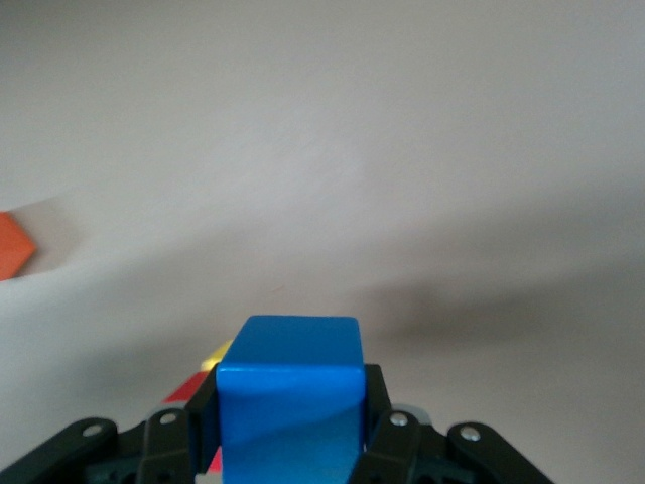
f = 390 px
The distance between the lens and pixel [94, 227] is 360 millimetres.
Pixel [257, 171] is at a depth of 323 millimetres.
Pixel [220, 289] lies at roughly 342 millimetres from the camera.
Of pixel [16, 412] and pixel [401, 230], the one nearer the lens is pixel [401, 230].
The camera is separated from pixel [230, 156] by 326 millimetres.
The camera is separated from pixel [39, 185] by 367 millimetres.
